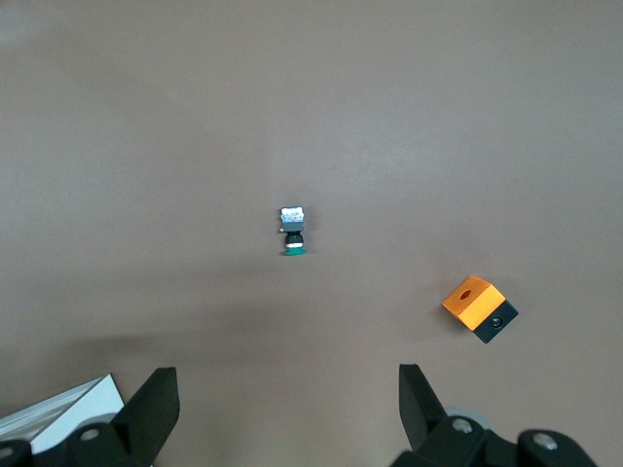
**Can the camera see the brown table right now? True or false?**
True.

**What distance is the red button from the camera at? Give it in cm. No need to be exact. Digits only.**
Red button not visible.

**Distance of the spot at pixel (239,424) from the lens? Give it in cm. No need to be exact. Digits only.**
67

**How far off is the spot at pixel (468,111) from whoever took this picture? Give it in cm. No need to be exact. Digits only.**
62

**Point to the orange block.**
(480,307)

